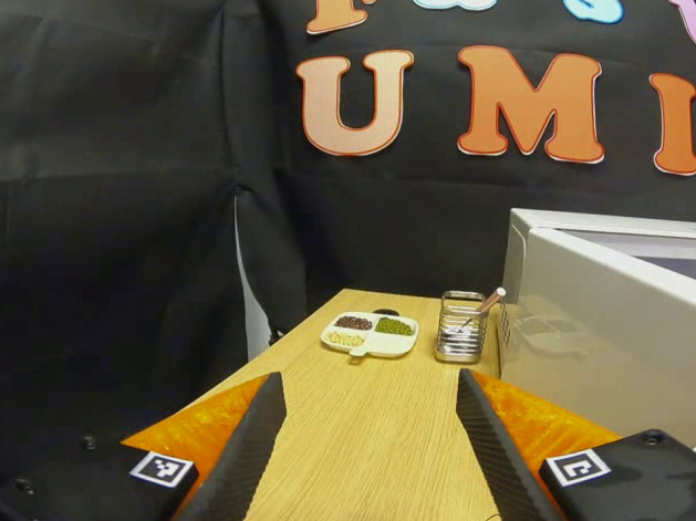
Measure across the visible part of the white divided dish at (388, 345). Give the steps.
Actual size ≈ 16.5 cm
Edges: (321, 333), (417, 336)
Apparent size = √((417 − 321)² + (336 − 333)²) = 96 px
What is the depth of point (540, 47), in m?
0.691
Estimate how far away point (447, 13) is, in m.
0.747
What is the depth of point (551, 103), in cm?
70.6
